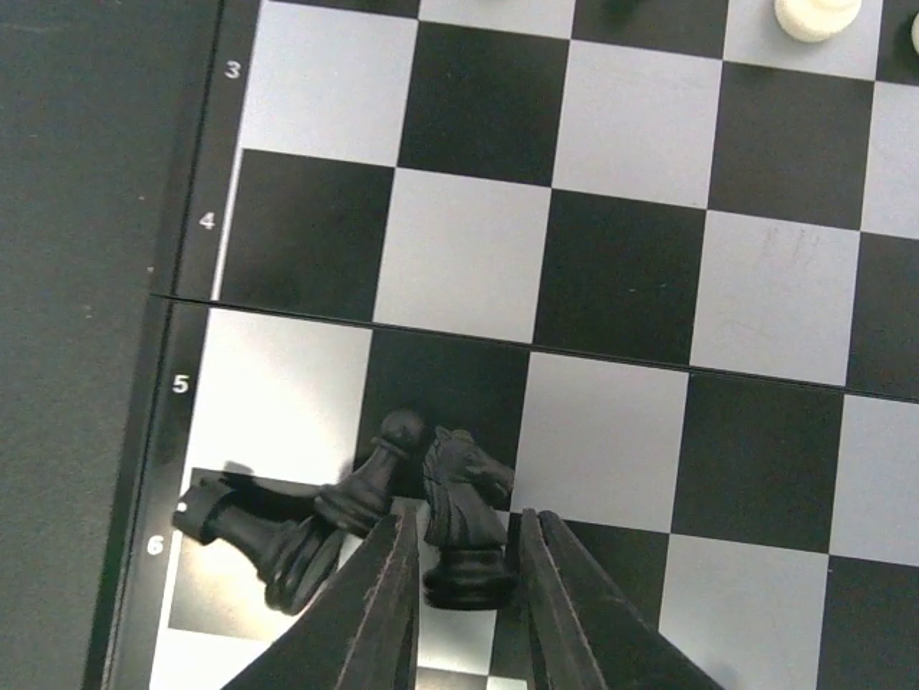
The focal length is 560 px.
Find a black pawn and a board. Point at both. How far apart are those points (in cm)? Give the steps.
Black pawn: pixel (352, 503), depth ≈ 9.6 cm
Board: pixel (608, 236), depth ≈ 11.2 cm
Offset across the image ≈ 6.8 cm
Depth offset = 11.2 − 9.6 = 1.6 cm
Distance = √(offset across the image² + depth offset²) = √(6.8² + 1.6²) = 7.0 cm
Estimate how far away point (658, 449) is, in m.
0.11
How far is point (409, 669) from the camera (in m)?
0.09
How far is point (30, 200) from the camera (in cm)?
12.8
